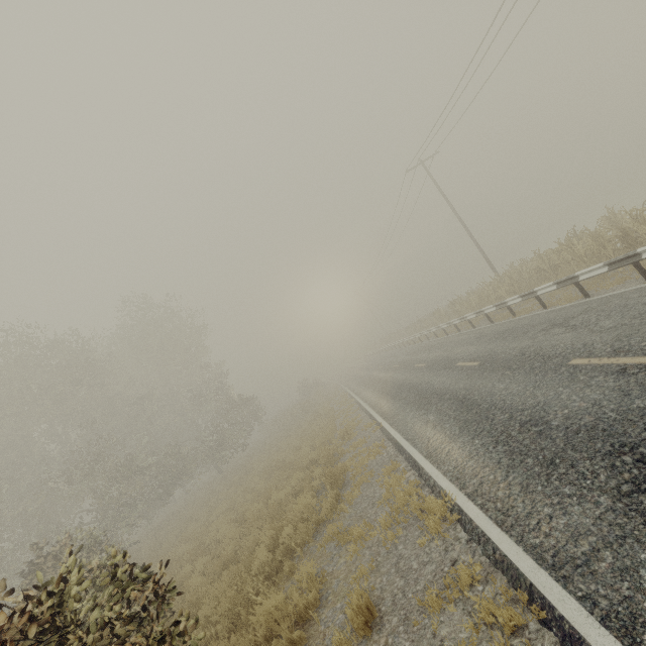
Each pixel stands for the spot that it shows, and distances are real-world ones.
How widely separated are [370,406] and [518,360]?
28.9 ft

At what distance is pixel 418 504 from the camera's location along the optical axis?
229 inches

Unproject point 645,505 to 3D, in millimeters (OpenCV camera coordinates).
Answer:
(3105, 1754, 3109)

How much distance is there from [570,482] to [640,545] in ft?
3.64

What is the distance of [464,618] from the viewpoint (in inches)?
137

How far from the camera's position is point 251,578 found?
7.13 metres

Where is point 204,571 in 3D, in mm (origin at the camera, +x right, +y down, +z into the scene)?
(-3629, 7613, 9883)

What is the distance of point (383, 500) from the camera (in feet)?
22.9

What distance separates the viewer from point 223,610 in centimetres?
613

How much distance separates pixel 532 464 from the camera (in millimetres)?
4656

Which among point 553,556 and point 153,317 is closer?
point 553,556

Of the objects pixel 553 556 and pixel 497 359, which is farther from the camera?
pixel 497 359

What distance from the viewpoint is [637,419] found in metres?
4.10

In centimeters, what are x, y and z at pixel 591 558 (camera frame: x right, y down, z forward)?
(251, 220, 302)

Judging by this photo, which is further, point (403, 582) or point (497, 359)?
point (497, 359)

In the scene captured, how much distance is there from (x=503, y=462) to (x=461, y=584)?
204 cm

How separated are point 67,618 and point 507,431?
22.7 ft

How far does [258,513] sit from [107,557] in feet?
14.9

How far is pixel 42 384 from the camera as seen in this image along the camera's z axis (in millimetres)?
21266

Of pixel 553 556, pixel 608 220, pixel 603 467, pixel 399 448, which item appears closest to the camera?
pixel 553 556

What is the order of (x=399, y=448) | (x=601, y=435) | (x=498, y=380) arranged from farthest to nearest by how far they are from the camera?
1. (x=399, y=448)
2. (x=498, y=380)
3. (x=601, y=435)

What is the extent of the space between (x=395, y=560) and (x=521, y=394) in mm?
4134
